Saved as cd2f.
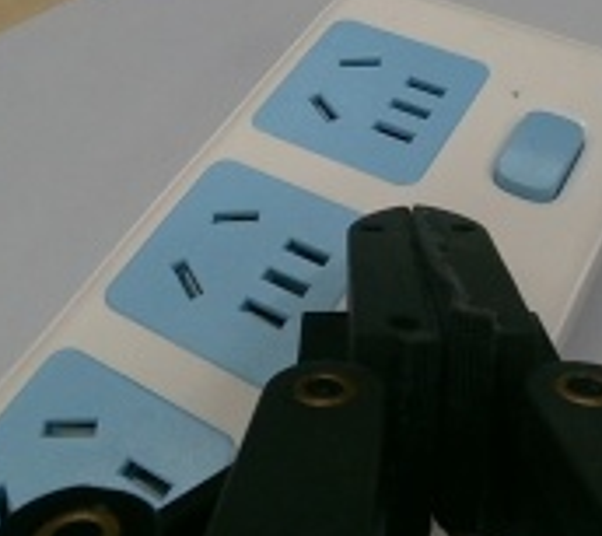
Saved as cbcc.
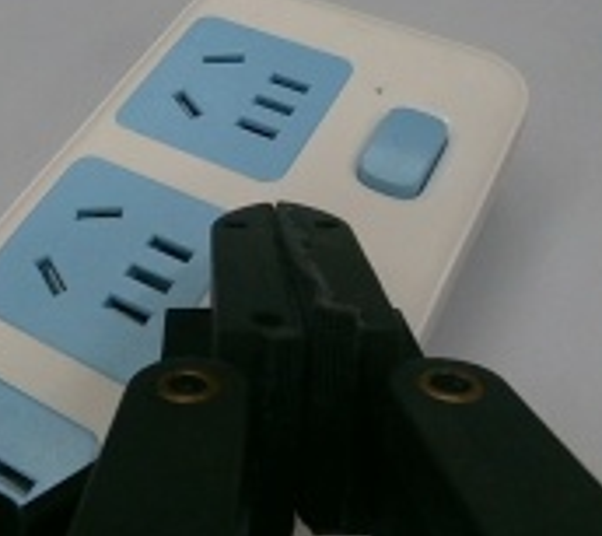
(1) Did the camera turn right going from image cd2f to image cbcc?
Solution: yes
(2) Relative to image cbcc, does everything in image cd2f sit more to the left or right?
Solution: right
